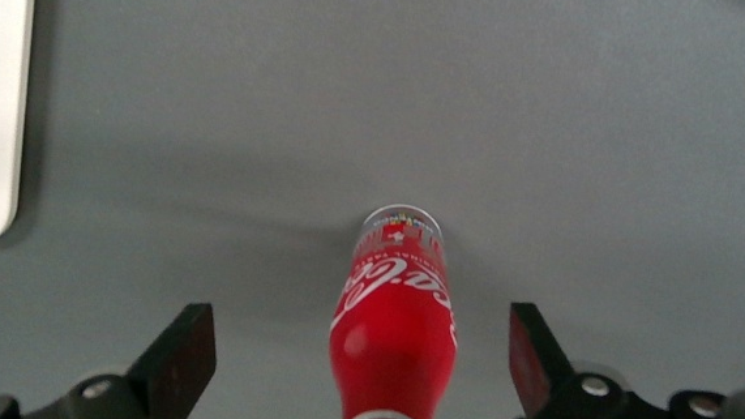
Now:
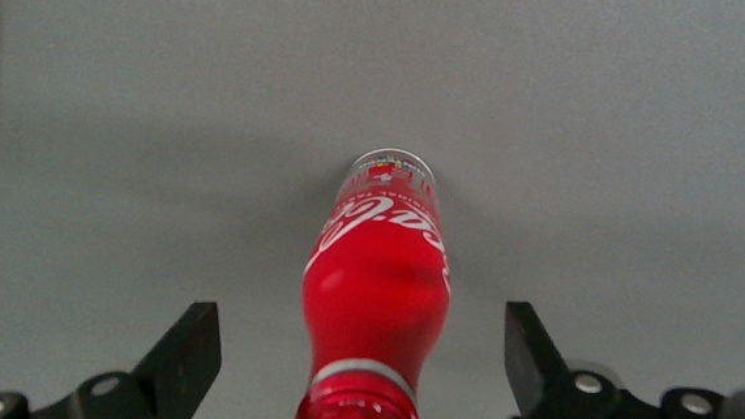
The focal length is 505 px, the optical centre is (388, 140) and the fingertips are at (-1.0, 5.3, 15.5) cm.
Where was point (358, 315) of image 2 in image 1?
[380, 370]
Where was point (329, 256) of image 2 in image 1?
[353, 316]
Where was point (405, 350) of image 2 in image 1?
[419, 400]
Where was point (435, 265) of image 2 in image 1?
[443, 322]
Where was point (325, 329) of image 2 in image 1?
[352, 384]
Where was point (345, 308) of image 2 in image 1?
[368, 364]
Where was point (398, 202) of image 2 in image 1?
[411, 264]
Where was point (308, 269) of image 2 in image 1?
[335, 326]
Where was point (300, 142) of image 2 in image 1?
[320, 198]
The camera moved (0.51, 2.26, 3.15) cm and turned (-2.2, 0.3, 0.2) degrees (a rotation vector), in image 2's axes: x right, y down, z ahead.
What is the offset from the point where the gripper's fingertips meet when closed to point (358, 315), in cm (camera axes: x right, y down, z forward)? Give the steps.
In image 1: (380, 370)
Lens distortion: small
Corrected for the turn = (380, 370) rotated by (2.2, -0.3, -0.2) degrees = (378, 347)
Shift in y = 347 - 315 = 32 px
Pixels from centre = 347 - 140 = 207 px
Depth = (focal length × move down - pixels from centre × move ahead) / shift = (505 × 2.26 - 207 × 3.15) / 32 = (1141.3 - 652.05) / 32 = 489.25 / 32 = 15.3 cm
Right of the camera = (x - centre x) × depth / focal length = (358 - 388) × 15.3 / 505 = -0.9 cm
Down from the camera = (y - centre y) × depth / focal length = (315 - 140) × 15.3 / 505 = 5.3 cm
Offset = (right, down, depth) - fingertips = (-0.9, 5.3, 15.3) - (-1.0, 5.3, 15.5) = (0.1, 0.0, -0.2) cm
Between the fingers? yes
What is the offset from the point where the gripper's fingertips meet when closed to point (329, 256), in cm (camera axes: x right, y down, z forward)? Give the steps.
In image 1: (353, 316)
Lens distortion: small
Corrected for the turn = (353, 316) rotated by (2.2, -0.3, -0.2) degrees = (351, 295)
Shift in y = 295 - 256 = 39 px
Pixels from centre = 295 - 140 = 155 px
Depth = (focal length × move down - pixels from centre × move ahead) / shift = (505 × 2.26 - 155 × 3.15) / 39 = (1141.3 - 488.25) / 39 = 653.05 / 39 = 16.7 cm
Right of the camera = (x - centre x) × depth / focal length = (329 - 388) × 16.7 / 505 = -2.0 cm
Down from the camera = (y - centre y) × depth / focal length = (256 - 140) × 16.7 / 505 = 3.8 cm
Offset = (right, down, depth) - fingertips = (-2.0, 3.8, 16.7) - (-1.0, 5.3, 15.5) = (-1.0, -1.5, 1.2) cm
Between the fingers? maybe
